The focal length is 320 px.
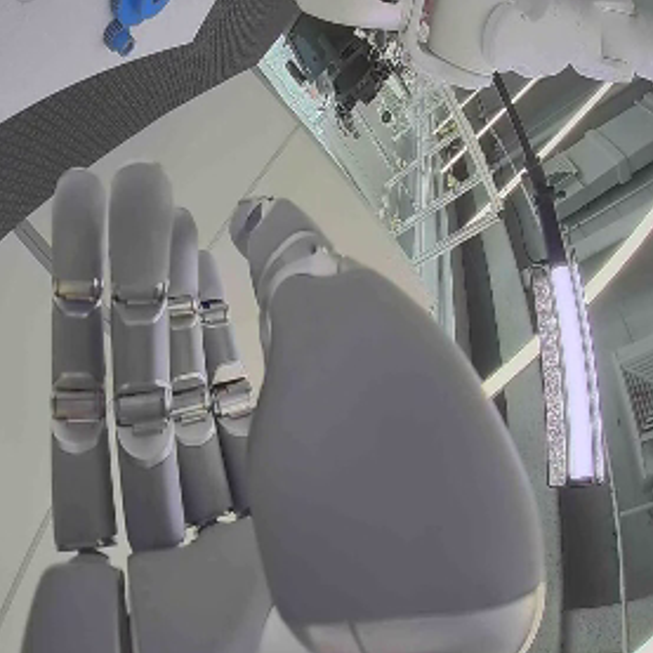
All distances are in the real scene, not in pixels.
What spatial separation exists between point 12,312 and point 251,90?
123.8 centimetres

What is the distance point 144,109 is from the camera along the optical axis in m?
0.365

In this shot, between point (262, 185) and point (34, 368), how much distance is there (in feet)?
3.721

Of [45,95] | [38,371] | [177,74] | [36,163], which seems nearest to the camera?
[45,95]

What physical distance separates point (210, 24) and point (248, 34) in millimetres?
179

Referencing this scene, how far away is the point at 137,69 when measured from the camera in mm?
269

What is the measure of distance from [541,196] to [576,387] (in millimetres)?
374

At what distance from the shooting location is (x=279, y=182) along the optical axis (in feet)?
4.654

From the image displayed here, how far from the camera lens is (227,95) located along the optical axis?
1.230 m

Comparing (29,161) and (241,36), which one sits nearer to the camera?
(29,161)

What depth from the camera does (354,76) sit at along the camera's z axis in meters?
1.973

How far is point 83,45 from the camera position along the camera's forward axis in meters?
0.162

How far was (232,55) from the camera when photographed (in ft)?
1.652

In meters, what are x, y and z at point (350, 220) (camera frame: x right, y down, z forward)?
(0.121, -0.423, 1.567)

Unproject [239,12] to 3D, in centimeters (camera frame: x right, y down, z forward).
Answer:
(-11.9, -37.1, 37.2)

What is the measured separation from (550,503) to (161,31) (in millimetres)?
3009

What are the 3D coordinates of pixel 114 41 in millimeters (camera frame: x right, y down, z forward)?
(-161, -182, 176)

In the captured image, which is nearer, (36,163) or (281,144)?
(36,163)

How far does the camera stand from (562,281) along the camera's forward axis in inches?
23.19

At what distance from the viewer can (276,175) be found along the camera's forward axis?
4.630 feet

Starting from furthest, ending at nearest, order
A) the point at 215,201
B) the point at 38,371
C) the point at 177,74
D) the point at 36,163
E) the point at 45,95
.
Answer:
the point at 215,201, the point at 38,371, the point at 177,74, the point at 36,163, the point at 45,95

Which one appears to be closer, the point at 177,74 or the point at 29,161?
the point at 29,161

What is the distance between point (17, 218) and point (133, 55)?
182 millimetres
